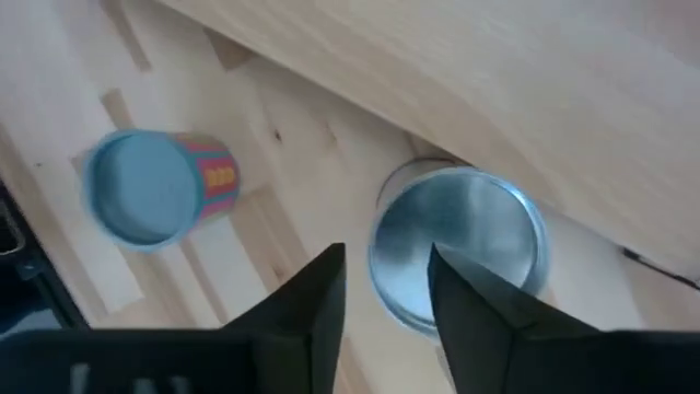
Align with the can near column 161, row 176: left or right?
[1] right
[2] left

[2] left

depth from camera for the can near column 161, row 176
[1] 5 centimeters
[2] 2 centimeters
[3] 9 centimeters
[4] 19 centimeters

[4] 19 centimeters

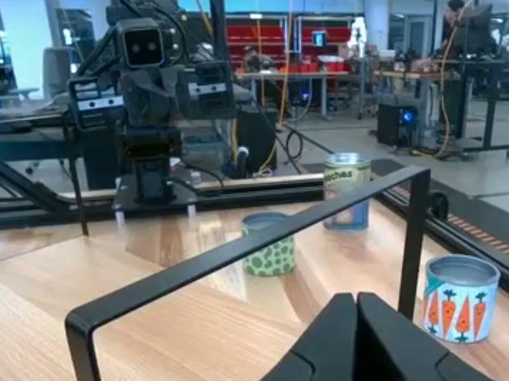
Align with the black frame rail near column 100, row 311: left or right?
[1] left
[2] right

[1] left

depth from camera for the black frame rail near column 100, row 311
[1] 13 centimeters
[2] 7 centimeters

[1] 13 centimeters

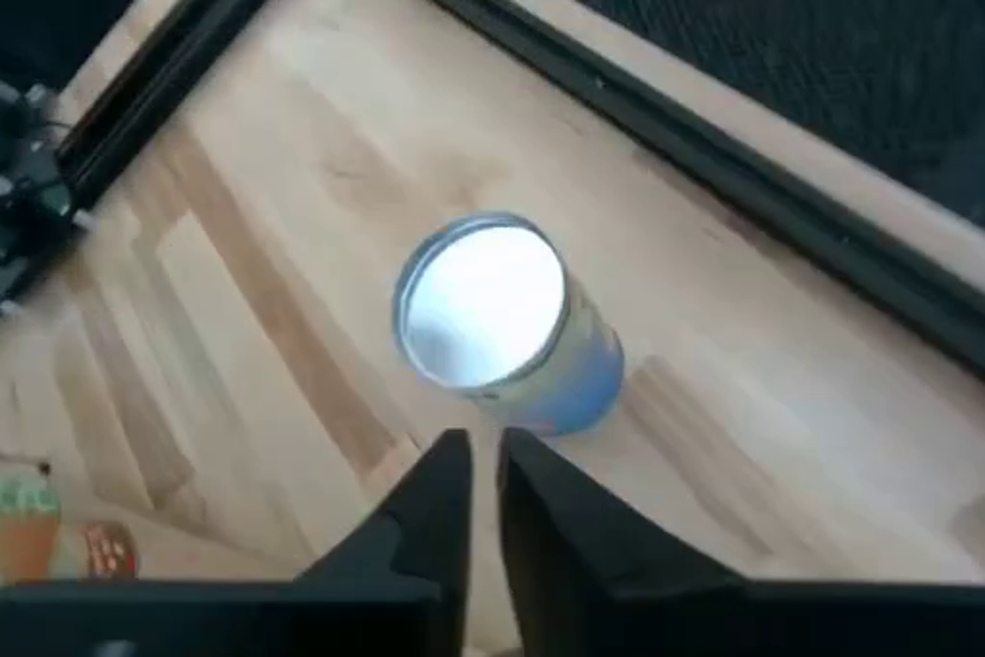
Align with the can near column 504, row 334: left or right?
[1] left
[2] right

[2] right

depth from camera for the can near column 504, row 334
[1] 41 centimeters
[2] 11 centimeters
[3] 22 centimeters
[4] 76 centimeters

[3] 22 centimeters

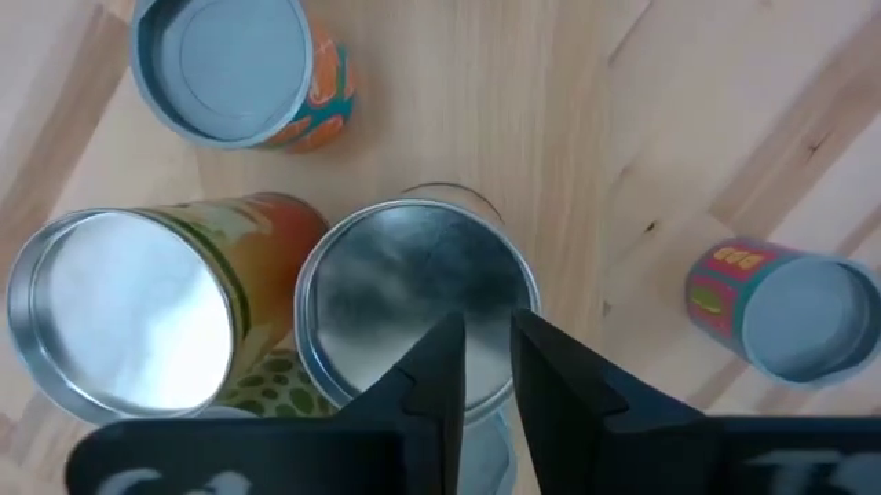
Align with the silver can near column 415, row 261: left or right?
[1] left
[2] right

[1] left

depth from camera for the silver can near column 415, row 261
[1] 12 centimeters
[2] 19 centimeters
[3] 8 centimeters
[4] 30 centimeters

[1] 12 centimeters

